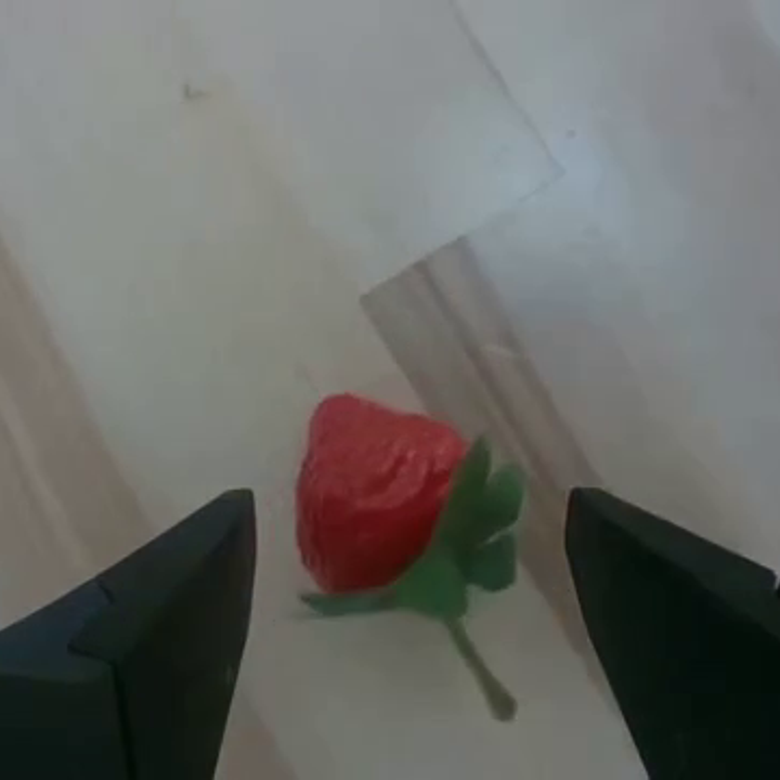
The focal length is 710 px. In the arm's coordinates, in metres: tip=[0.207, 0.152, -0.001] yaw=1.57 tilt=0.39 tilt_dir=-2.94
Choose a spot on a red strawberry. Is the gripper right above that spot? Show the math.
Red strawberry: pixel (384, 453)
Going straight down, the gripper lands at: (416, 514)
Offset right in the picture ≈ -0.005 m
Offset up in the picture ≈ 0.010 m
Picture right, in the arm's axes = (cos(yaw), sin(yaw)) = (cos(1.57), sin(1.57)) = (0.001, 1.000)
Picture up, in the arm's axes = (-sin(yaw), cos(yaw)) = (-1.000, 0.001)
Move = offset right × picture right + offset up × picture up = -0.005 × (0.001, 1.000) + 0.010 × (-1.000, 0.001) = (-0.010, -0.005) m
Goal = tip + move = (0.207, 0.152) + (-0.010, -0.005) = (0.197, 0.147) m
Length of the move = √((-0.010)² + (-0.005)²) = 0.011 m
Lined up (within 0.02 m)? 0.011 < 0.02, so yes
